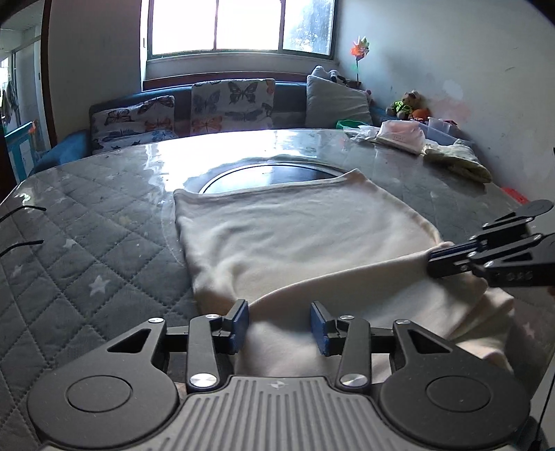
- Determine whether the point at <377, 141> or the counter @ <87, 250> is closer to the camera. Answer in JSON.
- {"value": "counter @ <87, 250>"}
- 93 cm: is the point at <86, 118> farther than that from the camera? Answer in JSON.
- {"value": true}
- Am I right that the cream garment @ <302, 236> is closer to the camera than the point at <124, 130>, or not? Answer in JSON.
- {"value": true}
